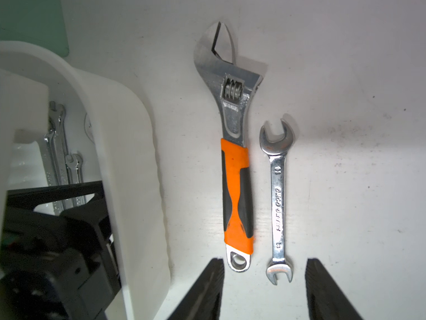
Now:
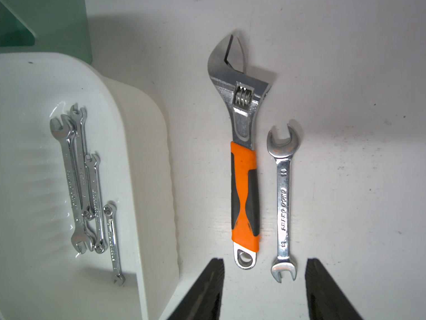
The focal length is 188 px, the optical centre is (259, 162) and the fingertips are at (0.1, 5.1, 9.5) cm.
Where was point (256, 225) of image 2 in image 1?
[249, 226]
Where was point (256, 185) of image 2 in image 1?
[249, 184]
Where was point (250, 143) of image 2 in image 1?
[241, 140]
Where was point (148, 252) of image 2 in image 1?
[133, 258]
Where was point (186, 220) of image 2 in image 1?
[177, 222]
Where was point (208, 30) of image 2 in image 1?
[193, 18]
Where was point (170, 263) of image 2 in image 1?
[160, 267]
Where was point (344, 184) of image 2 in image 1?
[341, 182]
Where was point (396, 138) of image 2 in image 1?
[396, 133]
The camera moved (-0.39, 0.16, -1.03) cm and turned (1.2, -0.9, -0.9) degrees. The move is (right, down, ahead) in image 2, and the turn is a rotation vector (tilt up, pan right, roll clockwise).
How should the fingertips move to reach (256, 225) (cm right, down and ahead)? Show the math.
Same point in image 1: (249, 226)
Lens distortion: small
Without the rotation = (249, 226) rotated by (-1.2, 0.9, 0.9) degrees = (251, 230)
Disparity in x = 251 - 256 = -5 px, too small to triangulate
Estimated depth ≈ 17.9 cm
Right of the camera ≈ -0.3 cm
Down from the camera ≈ 5.6 cm
Offset = (right, down, depth) - fingertips = (-0.3, 5.6, 17.9) - (0.1, 5.1, 9.5) = (-0.4, 0.5, 8.4) cm
Between the fingers? no
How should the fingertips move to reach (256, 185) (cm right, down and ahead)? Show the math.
Same point in image 1: (249, 184)
Lens distortion: small
Without the rotation = (249, 184) rotated by (-1.2, 0.9, 0.9) degrees = (252, 188)
Disparity in x = 252 - 256 = -4 px, too small to triangulate
Estimated depth ≈ 17.6 cm
Right of the camera ≈ -0.3 cm
Down from the camera ≈ 2.0 cm
Offset = (right, down, depth) - fingertips = (-0.3, 2.0, 17.6) - (0.1, 5.1, 9.5) = (-0.4, -3.1, 8.1) cm
Between the fingers? no
